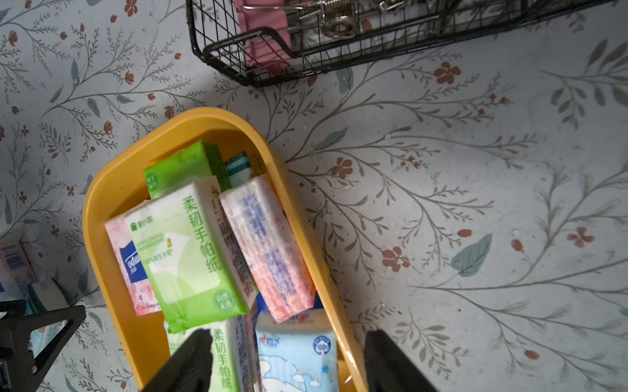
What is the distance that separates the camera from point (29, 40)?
0.264 m

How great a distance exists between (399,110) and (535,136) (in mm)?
86

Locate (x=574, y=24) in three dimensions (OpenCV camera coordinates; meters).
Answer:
(0.158, -0.097, 0.172)

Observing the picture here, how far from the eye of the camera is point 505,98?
182 mm

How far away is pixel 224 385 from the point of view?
172 mm

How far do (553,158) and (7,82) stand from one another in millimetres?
549

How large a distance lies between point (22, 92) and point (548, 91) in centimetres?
51.0

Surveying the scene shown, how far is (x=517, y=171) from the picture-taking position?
0.184 metres

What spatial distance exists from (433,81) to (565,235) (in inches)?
5.05

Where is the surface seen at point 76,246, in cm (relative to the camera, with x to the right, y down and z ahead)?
(-28.2, 5.6, 27.3)

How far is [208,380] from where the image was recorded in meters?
0.088

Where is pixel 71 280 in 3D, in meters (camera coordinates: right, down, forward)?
(-0.295, 0.096, 0.280)

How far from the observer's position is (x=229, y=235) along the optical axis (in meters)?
0.155

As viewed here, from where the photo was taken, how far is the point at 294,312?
0.471 feet

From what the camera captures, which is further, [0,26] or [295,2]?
[0,26]

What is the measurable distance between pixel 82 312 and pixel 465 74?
1.318 ft

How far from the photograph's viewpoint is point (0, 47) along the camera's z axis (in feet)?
0.898

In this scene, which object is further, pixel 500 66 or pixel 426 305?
pixel 426 305

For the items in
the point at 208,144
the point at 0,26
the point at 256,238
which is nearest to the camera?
the point at 256,238

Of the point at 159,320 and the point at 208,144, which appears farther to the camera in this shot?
the point at 159,320

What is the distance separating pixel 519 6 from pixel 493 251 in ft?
0.487

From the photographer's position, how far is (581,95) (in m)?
0.174

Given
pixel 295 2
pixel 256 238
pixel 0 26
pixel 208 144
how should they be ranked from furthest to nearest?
pixel 0 26 → pixel 295 2 → pixel 208 144 → pixel 256 238
